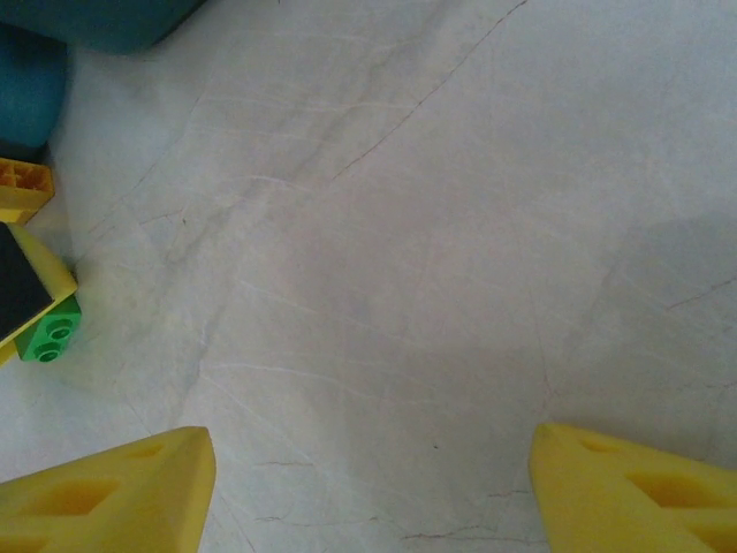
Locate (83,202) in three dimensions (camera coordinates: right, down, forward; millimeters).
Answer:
(-127, -34, 204)

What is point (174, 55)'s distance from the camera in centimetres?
16.7

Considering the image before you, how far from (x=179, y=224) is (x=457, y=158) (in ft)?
0.352

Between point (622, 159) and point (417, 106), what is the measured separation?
49 millimetres

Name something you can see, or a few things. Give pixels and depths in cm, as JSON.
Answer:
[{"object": "green lego", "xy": [52, 334], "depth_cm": 19.5}]

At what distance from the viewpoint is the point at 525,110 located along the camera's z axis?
0.099 metres

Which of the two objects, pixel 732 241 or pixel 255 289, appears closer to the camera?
pixel 732 241

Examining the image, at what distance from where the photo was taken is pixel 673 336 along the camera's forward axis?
8.4 cm

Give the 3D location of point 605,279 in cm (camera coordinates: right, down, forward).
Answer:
(4.9, 0.0, 9.0)

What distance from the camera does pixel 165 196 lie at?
0.557ft

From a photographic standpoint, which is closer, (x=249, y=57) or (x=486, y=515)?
(x=486, y=515)

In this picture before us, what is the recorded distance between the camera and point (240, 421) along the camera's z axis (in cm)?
14.7

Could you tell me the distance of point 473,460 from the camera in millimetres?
105

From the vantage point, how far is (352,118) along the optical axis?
0.405 feet

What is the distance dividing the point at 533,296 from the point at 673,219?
0.029m

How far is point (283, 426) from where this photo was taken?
0.448 feet

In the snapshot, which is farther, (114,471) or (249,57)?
(249,57)

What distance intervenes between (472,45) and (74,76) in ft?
0.637
